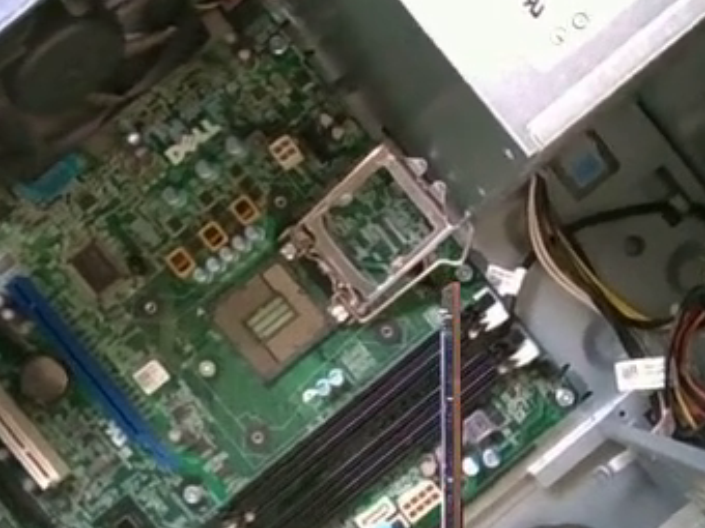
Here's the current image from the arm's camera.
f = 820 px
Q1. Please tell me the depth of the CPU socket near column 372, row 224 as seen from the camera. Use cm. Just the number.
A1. 37.1

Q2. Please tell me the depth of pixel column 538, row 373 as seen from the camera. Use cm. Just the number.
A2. 36.2

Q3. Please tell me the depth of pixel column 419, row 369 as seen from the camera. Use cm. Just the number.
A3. 35.9

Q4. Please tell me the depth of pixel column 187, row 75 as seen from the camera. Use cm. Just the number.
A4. 38.1

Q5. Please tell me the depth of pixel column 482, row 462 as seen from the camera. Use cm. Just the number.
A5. 35.6

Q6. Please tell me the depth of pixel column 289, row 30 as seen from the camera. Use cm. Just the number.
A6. 38.2

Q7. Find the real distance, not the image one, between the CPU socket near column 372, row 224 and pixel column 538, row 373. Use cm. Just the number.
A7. 10.0

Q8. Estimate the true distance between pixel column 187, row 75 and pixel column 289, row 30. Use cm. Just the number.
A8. 5.0

